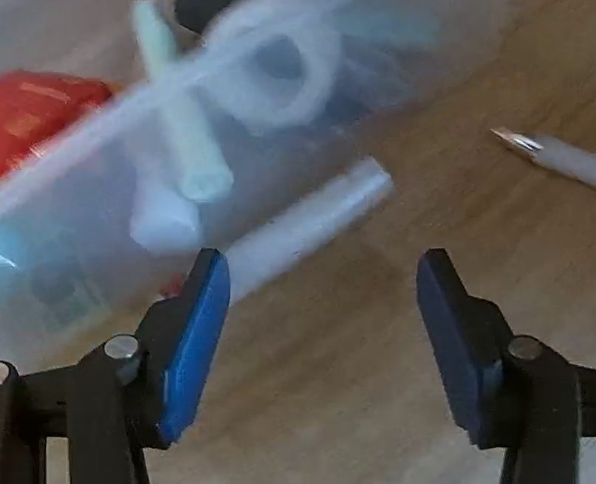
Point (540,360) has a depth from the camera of 0.074 metres.
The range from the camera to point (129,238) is 0.117 metres.
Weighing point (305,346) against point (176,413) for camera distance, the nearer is point (176,413).
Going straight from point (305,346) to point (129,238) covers 0.059 metres.
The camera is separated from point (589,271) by 0.126 metres.
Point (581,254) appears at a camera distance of 0.129 metres.
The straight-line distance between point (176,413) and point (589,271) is 0.127 metres.
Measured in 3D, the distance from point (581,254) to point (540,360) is 0.076 metres.
